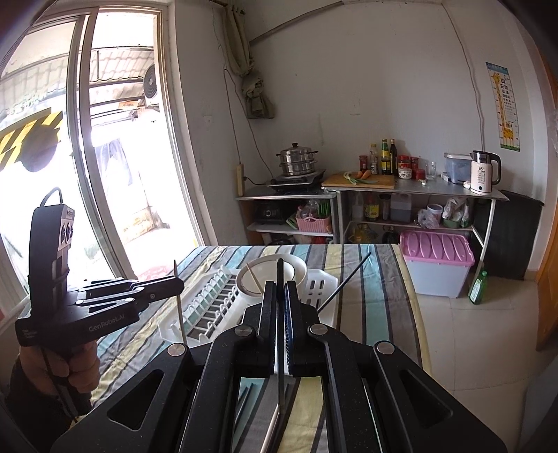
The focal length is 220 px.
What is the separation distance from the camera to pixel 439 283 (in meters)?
1.055

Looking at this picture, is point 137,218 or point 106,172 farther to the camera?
point 137,218

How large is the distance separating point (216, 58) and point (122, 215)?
2.569m

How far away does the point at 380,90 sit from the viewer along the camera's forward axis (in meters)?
1.150

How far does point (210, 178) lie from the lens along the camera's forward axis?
133.6 centimetres

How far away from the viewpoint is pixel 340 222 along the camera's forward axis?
4.274ft

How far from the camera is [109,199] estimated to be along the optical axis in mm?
2051

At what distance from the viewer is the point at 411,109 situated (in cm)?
109.9

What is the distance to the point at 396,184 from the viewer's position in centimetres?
111.1

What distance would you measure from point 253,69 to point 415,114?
4.449 feet

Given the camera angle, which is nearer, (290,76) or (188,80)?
(188,80)

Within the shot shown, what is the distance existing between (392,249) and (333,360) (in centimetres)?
60.9

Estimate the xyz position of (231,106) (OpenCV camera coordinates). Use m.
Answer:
(-0.342, -0.955, 1.384)

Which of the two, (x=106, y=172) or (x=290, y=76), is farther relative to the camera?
(x=106, y=172)

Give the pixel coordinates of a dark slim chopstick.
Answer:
(279, 278)

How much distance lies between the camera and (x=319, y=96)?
139.0 centimetres

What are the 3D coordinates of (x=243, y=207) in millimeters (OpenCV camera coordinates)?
(-262, -200, 1628)

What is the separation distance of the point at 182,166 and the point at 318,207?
0.923 meters
